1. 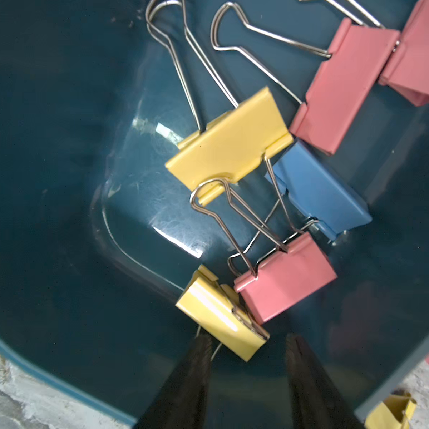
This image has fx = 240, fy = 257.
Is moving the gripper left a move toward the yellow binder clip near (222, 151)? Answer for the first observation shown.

Yes.

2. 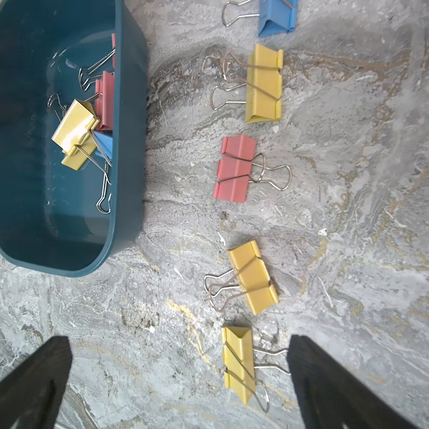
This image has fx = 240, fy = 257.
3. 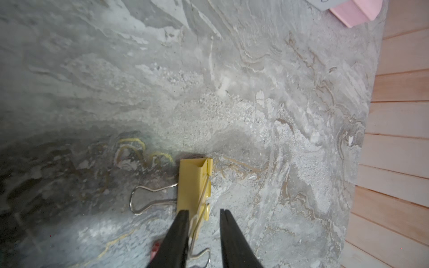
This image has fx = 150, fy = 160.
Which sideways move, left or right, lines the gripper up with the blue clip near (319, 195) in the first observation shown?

Right.

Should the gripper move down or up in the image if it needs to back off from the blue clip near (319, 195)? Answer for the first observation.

Down.

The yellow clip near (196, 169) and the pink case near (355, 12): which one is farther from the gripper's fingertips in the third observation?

The pink case.

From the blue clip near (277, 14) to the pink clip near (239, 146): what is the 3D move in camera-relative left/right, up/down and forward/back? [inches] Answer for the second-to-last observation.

1.1in left, then 3.7in down, then 0.3in forward.

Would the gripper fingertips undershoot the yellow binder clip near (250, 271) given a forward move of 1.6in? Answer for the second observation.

Yes.

